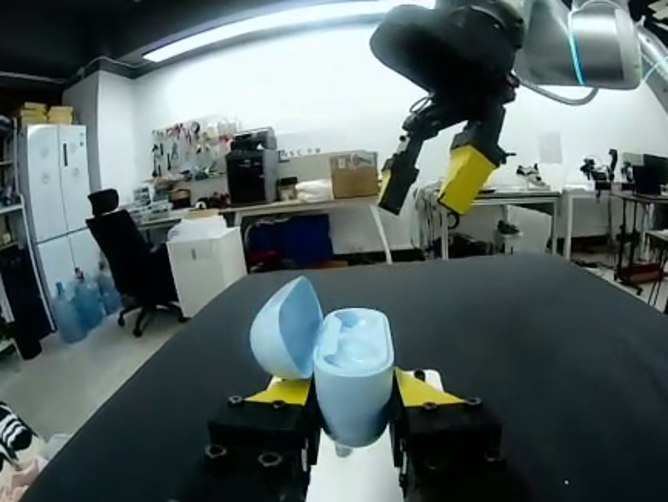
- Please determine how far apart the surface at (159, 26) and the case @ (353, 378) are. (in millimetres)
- 3812 mm
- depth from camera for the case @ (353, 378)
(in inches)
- 3.1 in
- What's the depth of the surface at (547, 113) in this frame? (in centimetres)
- 253.4 cm
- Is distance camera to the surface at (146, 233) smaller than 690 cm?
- yep
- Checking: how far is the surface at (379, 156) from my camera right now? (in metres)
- 2.952 m
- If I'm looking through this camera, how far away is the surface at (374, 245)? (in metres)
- 3.144 m
